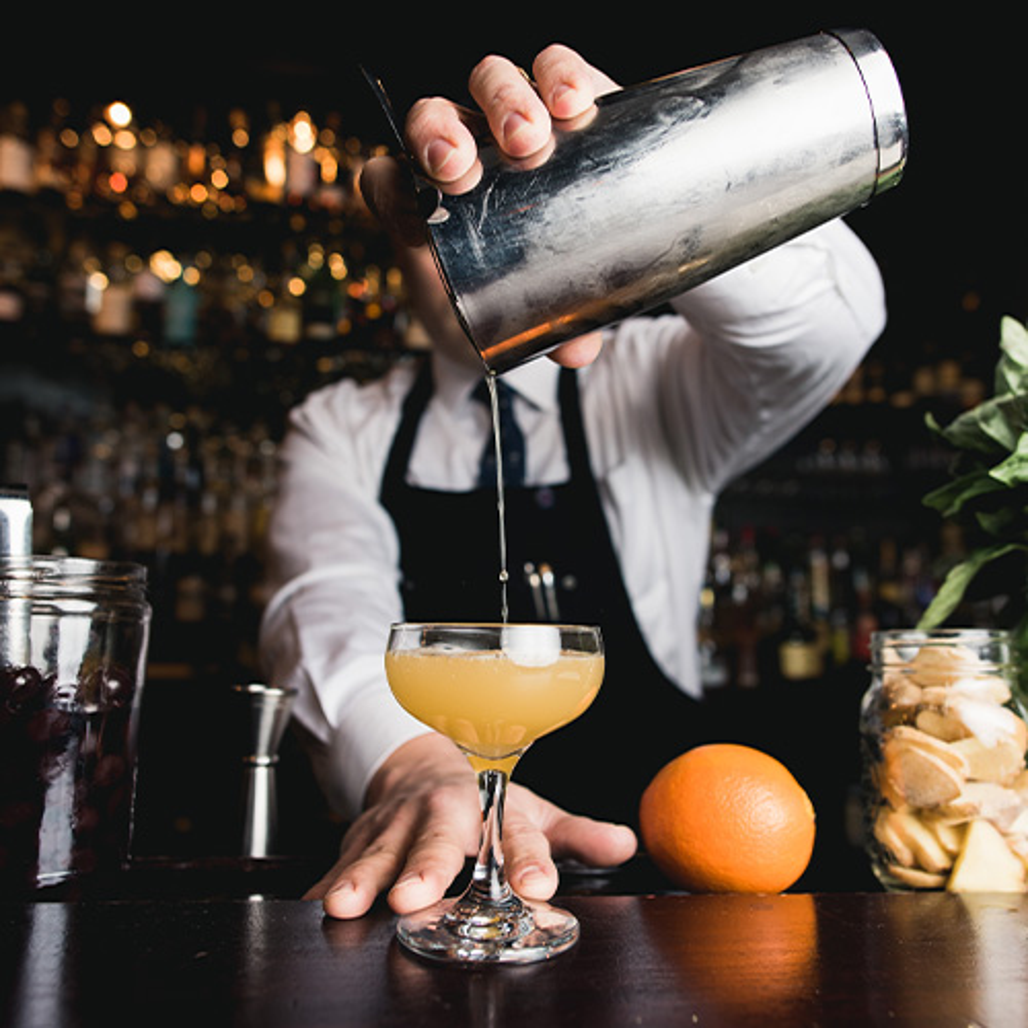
what depth is the point at (260,706) at
Options: 31.0 inches | 8.4 inches | 16.1 inches | 59.5 inches
31.0 inches
Estimate depth: the point at (854,297).
Options: 18.8 inches | 37.4 inches | 74.7 inches
37.4 inches
Say the depth of the orange fruit.
Options: 26.8 inches | 53.1 inches | 105.2 inches
26.8 inches
how far away is the coupe glass at (494,737) from the orange fruit at (728,821)
Options: 2.3 inches | 9.1 inches | 1.1 inches | 4.6 inches
4.6 inches
Distance of the metal jigger at (262,761) relative to the point at (566,778)?
Options: 13.5 inches | 4.2 inches | 7.5 inches | 24.1 inches
13.5 inches
Using depth, how far is the point at (854,297) from the point at (260,706)?
Options: 9.5 inches | 17.3 inches
17.3 inches
